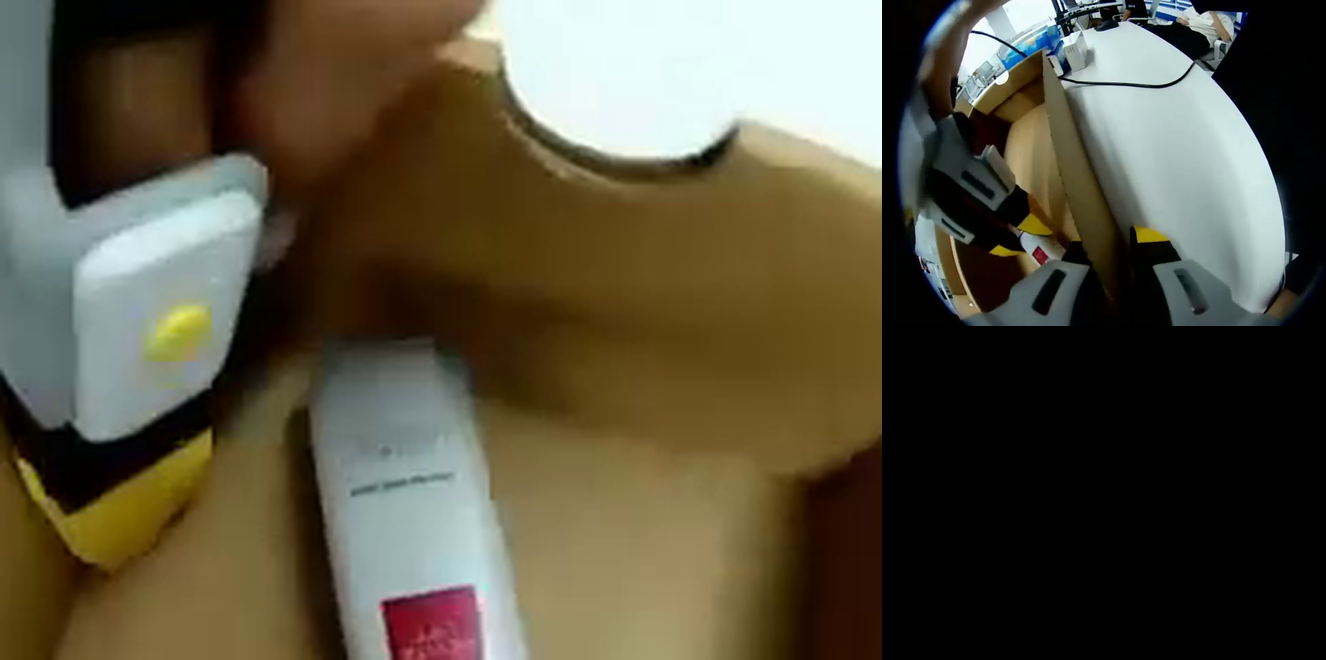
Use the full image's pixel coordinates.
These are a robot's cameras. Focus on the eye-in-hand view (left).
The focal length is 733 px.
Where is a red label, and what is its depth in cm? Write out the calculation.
Pixel: (432, 637)
Edge pixels: (387, 649), (479, 632)
Size in pixels = sqrt((479 - 387)^2 + (649 - 632)^2) = 94 px
Actual size: about 1.4 cm
Depth = focal length * actual size / size in pixels = 733 * 1.4 / 94 = 10.9 cm
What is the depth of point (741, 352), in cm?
11.8
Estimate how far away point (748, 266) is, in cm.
10.0
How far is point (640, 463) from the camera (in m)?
0.151
